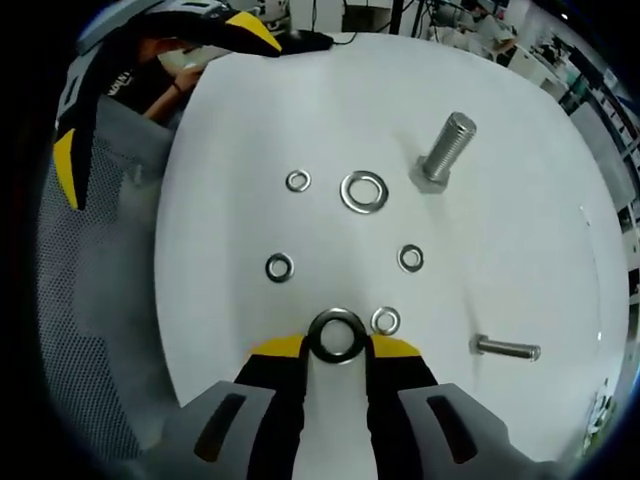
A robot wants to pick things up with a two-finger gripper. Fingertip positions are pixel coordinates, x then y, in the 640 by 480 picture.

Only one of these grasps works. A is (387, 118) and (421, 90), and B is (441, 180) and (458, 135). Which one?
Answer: B

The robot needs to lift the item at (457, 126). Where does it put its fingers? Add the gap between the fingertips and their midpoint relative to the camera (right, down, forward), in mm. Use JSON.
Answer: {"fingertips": [[407, 136], [479, 168]], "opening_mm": 57, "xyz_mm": [79, -62, 117]}

